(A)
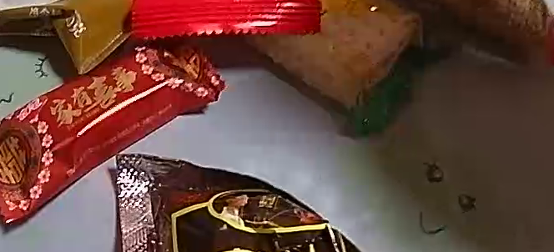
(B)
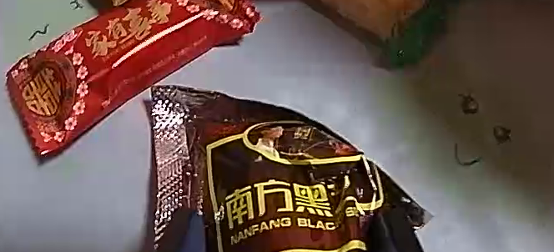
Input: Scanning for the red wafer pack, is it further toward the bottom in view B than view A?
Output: No
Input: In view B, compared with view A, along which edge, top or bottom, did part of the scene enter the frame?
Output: Bottom
